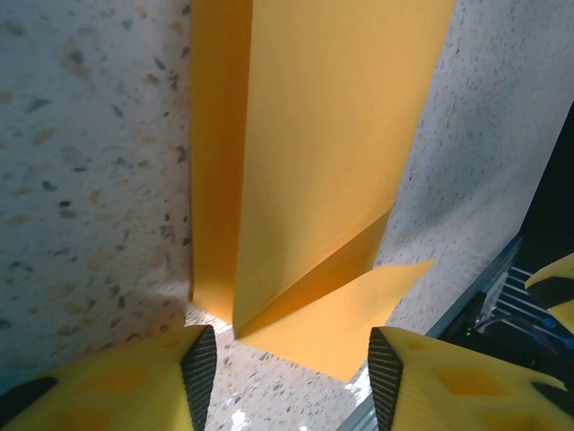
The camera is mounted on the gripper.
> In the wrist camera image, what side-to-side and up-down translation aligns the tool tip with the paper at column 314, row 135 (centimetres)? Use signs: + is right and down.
0.6, -4.8
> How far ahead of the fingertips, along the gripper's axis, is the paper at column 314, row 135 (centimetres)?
3.2
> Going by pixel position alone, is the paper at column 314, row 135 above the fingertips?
yes
